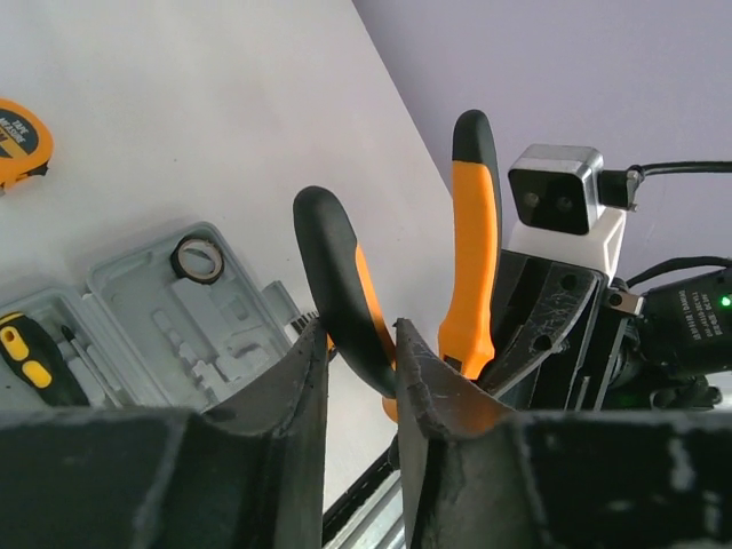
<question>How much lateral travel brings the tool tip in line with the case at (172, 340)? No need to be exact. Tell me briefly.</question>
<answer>Taken left-right from the claw, the case at (172, 340) is located 15 cm to the left.</answer>
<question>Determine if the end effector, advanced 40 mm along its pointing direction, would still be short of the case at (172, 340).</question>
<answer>yes</answer>
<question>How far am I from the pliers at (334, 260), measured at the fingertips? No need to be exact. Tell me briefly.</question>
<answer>From the fingertips, the distance to the pliers at (334, 260) comes to 4 cm.</answer>
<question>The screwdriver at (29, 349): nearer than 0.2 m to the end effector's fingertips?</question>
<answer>no</answer>
